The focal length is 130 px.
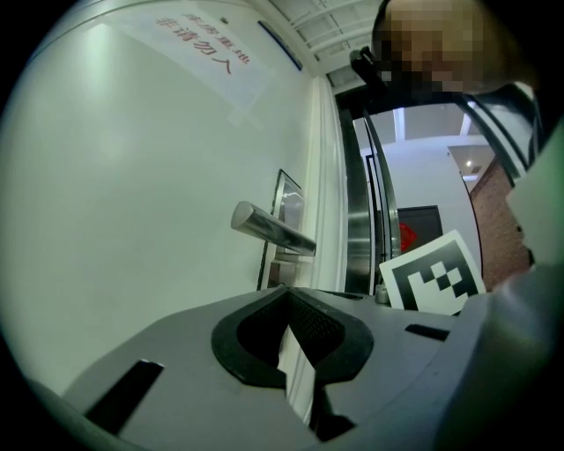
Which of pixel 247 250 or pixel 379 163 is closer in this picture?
pixel 247 250

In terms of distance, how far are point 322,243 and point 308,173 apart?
164 mm

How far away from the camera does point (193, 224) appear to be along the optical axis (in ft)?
0.373

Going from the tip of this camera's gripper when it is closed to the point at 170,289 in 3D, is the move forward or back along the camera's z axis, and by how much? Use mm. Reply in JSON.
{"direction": "back", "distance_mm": 19}

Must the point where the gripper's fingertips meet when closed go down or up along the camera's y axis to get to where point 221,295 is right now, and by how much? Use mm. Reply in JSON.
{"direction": "down", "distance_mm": 26}

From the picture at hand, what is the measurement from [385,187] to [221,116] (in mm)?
610

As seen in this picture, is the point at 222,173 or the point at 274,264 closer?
the point at 222,173

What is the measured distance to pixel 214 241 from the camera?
13.0 centimetres

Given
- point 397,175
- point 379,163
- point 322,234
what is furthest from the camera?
point 397,175

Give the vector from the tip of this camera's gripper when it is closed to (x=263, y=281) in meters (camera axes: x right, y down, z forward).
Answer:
(-0.035, 0.024, 0.061)

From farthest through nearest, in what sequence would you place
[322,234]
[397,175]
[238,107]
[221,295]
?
1. [397,175]
2. [322,234]
3. [238,107]
4. [221,295]

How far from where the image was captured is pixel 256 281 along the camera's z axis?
0.169m

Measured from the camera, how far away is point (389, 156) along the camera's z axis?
8.458ft

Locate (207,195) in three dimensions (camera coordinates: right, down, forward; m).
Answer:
(-0.079, -0.030, 0.125)

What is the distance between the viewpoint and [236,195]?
154mm

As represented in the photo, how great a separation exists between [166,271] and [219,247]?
0.058 meters

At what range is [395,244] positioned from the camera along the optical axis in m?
0.392

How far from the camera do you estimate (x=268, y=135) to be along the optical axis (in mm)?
202

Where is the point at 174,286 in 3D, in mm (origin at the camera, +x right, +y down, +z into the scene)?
(-98, 57, 94)

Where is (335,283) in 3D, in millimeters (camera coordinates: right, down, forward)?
(111, 126, 261)

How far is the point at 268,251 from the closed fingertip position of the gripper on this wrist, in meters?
0.080

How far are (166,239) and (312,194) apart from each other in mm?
254

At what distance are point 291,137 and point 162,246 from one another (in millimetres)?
293

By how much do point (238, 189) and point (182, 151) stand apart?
0.074 metres

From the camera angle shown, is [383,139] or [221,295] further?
[383,139]

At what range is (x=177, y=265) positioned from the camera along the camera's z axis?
0.325 feet

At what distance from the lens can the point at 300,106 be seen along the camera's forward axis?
317 millimetres
